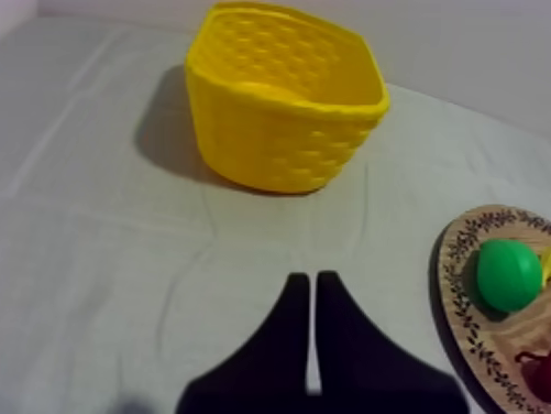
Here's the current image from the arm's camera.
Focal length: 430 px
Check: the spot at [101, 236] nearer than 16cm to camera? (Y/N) N.
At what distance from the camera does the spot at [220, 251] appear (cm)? 35.6cm.
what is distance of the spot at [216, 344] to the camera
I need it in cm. 29.3cm.
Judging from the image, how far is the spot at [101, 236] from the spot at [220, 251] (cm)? 10.3cm.
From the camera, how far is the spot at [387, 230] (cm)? 42.6cm.
